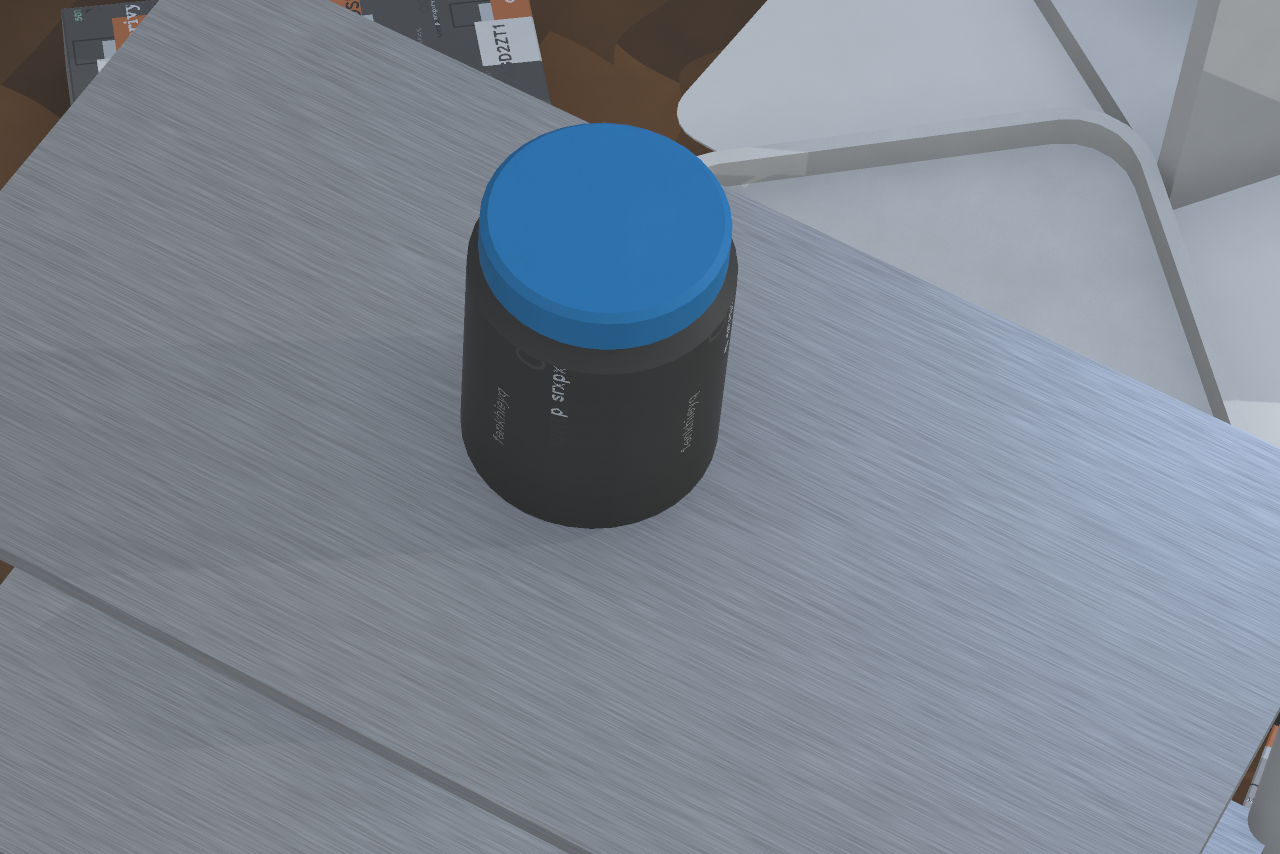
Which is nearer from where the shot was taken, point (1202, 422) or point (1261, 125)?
point (1202, 422)

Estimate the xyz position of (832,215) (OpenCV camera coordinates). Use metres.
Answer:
(0.076, -0.083, 1.690)

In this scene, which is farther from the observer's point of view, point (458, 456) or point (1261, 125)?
point (1261, 125)

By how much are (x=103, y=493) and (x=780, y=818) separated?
20.5 centimetres

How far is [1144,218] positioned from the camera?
1.698 metres

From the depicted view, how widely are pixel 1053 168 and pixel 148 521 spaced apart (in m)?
0.638

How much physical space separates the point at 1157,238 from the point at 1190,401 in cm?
7.4

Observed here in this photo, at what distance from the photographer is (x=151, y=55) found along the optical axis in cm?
125.2

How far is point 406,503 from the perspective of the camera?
3.833 ft

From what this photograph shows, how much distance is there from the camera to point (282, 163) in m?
1.232

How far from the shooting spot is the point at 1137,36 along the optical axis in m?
1.739

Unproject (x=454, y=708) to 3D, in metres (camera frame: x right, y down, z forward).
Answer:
(-0.049, 0.074, 1.132)

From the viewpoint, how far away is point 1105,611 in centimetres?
116.1

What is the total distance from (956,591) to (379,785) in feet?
0.789

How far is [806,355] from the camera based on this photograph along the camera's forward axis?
120.4 cm

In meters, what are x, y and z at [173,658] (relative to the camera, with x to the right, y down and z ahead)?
(-0.146, 0.072, 1.346)

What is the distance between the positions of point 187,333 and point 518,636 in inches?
5.27

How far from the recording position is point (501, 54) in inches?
66.28

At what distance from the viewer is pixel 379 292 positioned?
120.8 cm

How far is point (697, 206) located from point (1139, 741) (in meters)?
0.185
